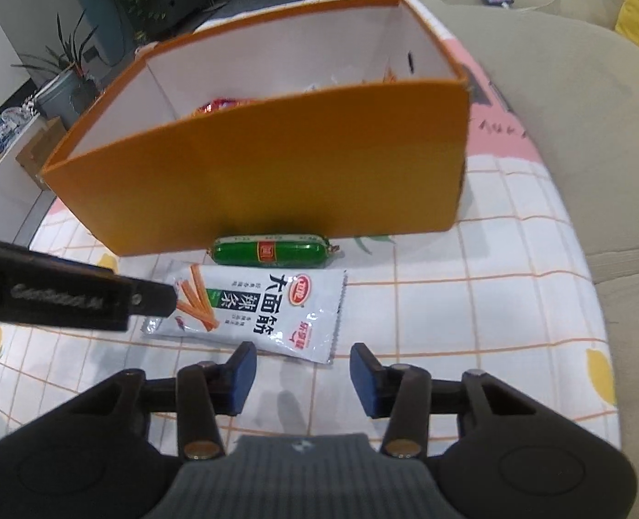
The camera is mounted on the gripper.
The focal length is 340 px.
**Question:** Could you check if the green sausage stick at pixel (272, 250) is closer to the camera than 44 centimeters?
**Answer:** Yes.

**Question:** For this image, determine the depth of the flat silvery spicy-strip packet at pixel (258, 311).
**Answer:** 20.8 centimeters.

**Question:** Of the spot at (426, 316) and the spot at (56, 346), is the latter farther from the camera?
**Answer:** Yes.

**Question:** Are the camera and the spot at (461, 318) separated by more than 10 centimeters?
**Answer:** Yes.

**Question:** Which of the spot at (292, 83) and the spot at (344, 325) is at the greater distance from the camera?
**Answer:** The spot at (292, 83).

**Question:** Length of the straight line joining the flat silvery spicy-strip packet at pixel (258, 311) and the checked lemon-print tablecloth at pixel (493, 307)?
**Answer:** 14.5 centimeters.

